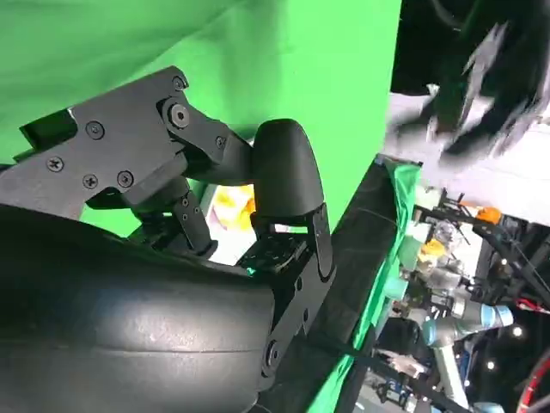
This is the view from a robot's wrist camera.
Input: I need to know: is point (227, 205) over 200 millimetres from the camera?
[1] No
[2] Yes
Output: 2
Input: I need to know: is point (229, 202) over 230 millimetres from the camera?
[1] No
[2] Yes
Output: 2
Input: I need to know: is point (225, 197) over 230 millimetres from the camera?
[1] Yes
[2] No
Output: 1
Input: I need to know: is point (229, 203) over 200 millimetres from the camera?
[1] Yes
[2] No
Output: 1
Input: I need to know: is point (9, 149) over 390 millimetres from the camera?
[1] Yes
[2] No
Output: 2
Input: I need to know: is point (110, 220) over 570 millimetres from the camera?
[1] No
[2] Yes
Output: 1
